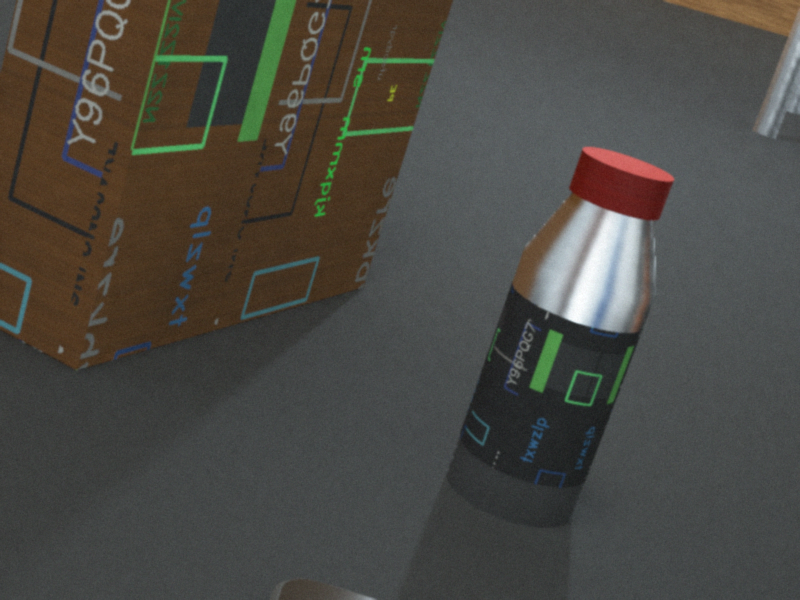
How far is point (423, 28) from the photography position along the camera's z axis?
595mm

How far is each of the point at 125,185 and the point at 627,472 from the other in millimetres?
214

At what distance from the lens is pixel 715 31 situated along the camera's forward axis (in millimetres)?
3209

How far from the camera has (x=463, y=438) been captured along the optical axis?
0.47 metres

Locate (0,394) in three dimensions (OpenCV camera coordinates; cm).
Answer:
(-12.2, 2.9, 43.8)

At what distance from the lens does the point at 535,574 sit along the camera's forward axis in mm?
433

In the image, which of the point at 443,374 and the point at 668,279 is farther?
the point at 668,279

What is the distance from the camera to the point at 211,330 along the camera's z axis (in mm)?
539

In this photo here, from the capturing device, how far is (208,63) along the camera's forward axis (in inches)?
18.32

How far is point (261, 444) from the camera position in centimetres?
46.1

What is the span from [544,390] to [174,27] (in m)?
0.16

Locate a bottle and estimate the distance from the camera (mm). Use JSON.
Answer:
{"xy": [563, 345], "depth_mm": 445}

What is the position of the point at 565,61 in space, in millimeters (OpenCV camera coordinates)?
(201, -290, 1750)

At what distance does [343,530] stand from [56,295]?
0.13 meters

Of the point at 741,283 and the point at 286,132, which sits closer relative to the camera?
the point at 286,132

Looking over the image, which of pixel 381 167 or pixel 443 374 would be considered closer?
pixel 443 374

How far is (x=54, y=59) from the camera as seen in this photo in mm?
456

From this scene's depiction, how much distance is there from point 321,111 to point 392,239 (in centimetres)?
20.2
